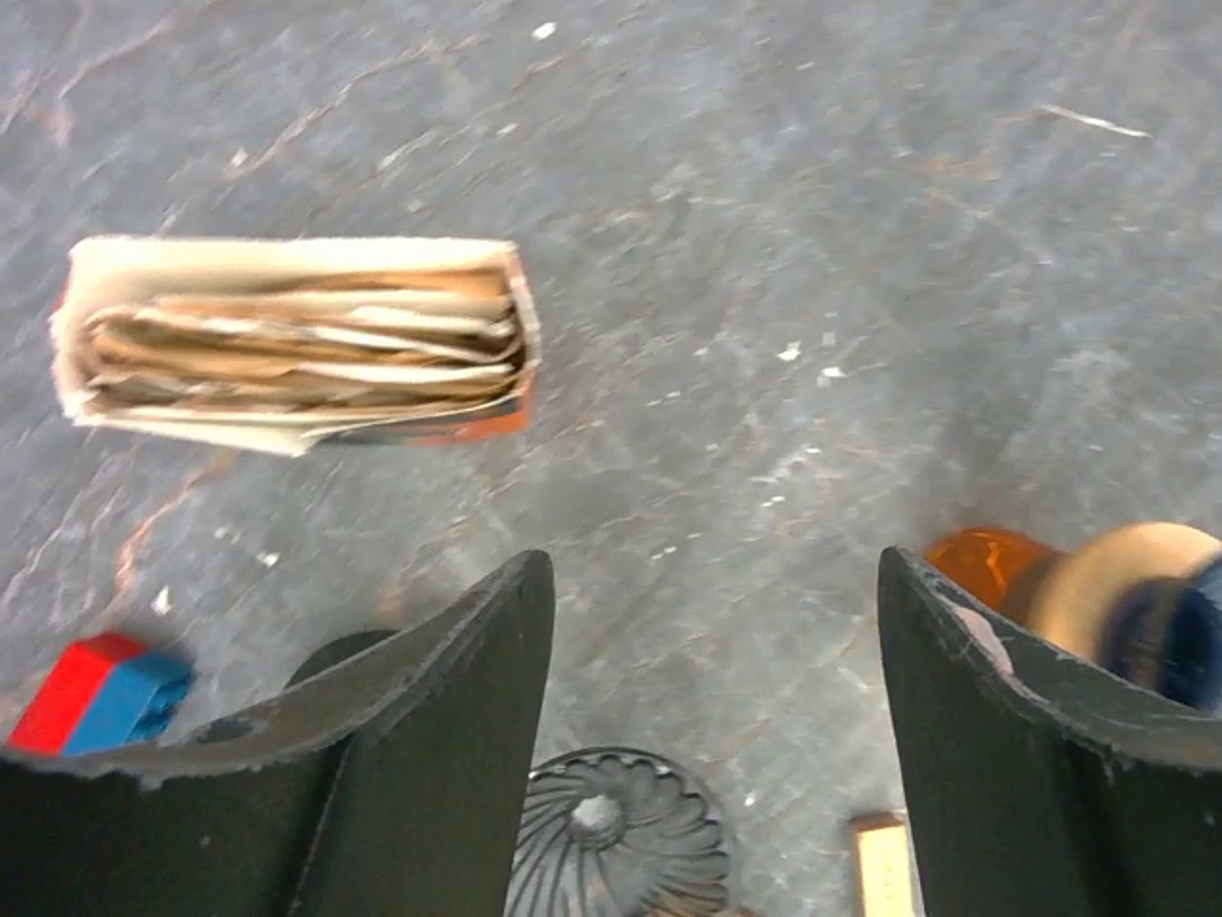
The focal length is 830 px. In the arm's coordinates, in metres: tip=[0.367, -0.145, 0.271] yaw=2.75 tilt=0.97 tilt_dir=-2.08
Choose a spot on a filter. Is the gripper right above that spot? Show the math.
Filter: pixel (629, 851)
Where the gripper would land: (623, 539)
Error right in the picture ≈ 0.003 m
Error up in the picture ≈ -0.151 m
Picture right, in the arm's axes = (cos(yaw), sin(yaw)) = (cos(2.75), sin(2.75)) = (-0.924, 0.382)
Picture up, in the arm's axes = (-sin(yaw), cos(yaw)) = (-0.382, -0.924)
Move = error right · picture right + error up · picture up = 0.003 · (-0.924, 0.382) + (-0.151) · (-0.382, -0.924) = (0.055, 0.141) m
Target = tip + move = (0.367, -0.145) + (0.055, 0.141) = (0.422, -0.004) m
Distance to move = √(0.055² + 0.141²) = 0.151 m
Lined up (within 0.02 m)? 0.151 ≥ 0.02, so no
